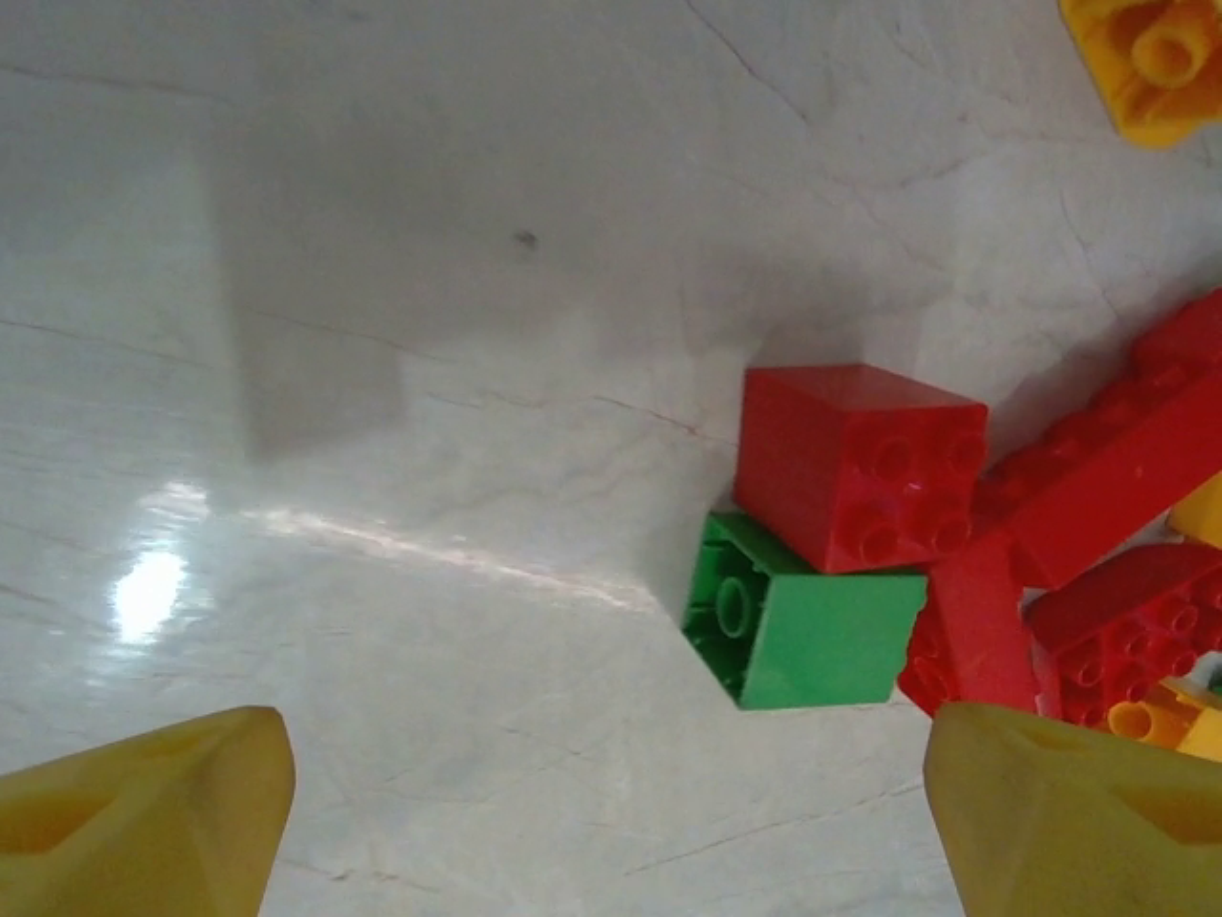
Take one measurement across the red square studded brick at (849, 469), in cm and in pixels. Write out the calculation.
Actual size ≈ 4.8 cm
Edge pixels: (738, 458), (975, 482)
Size in pixels = √((975 − 738)² + (482 − 458)²) = 238 px
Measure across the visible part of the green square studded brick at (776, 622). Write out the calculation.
Actual size ≈ 4.9 cm
Edge pixels: (689, 593), (903, 664)
Size in pixels = √((903 − 689)² + (664 − 593)²) = 225 px
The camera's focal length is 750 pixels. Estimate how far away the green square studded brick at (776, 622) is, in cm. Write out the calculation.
Depth = focal length × actual size ÷ size in pixels = 750 × 4.9 ÷ 225 = 16.3 cm
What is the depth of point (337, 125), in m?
0.126
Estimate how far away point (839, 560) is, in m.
0.140
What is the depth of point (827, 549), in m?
0.139
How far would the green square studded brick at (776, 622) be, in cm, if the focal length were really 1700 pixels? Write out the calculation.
Depth = focal length × actual size ÷ size in pixels = 1700 × 4.9 ÷ 225 = 37.0 cm
